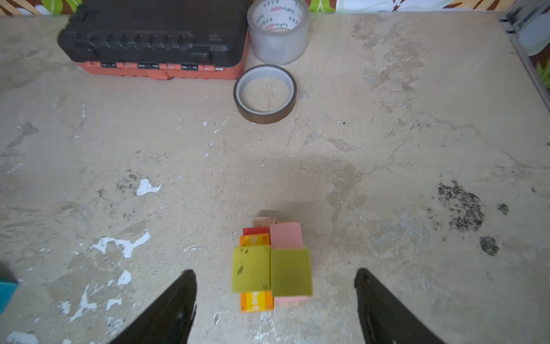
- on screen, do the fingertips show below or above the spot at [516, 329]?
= Above
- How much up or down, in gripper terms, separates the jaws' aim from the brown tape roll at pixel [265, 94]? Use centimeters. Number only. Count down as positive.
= -5.2
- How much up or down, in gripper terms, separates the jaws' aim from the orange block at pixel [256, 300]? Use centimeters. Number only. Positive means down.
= 7.7
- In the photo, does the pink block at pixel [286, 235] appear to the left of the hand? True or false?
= False
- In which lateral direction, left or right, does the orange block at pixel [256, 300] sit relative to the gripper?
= left
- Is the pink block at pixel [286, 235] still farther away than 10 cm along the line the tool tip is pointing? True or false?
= False
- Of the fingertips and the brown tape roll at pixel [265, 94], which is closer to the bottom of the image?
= The fingertips
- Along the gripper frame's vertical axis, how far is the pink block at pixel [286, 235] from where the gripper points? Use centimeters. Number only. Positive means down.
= 4.3
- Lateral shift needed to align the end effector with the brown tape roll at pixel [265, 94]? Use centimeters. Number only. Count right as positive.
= -1.0
